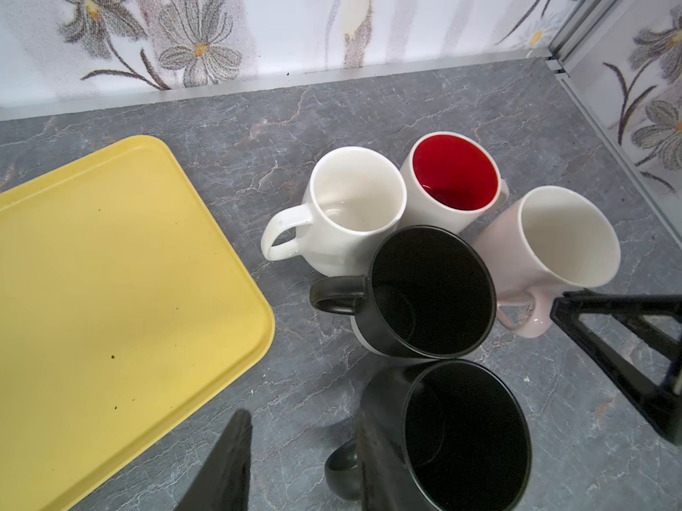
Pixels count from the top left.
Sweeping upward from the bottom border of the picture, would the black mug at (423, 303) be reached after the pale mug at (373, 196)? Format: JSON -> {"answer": "no"}
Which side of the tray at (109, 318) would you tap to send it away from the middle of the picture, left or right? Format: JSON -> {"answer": "right"}
